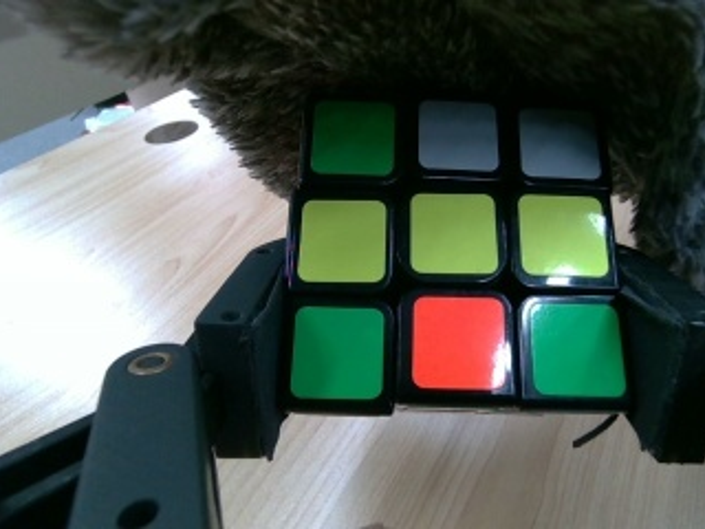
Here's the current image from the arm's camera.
Depth ordering question: the puzzle cube located at (457, 254) in front of the point at (642, 492) relative to the camera?
A. No
B. Yes
B

Say the depth of the point at (305, 353).
A. 0.081 m
B. 0.141 m
C. 0.243 m
A

Is the distance from the camera to the point at (591, 89) smaller than the distance from the camera to the point at (192, 223)?
A. No
B. Yes
B

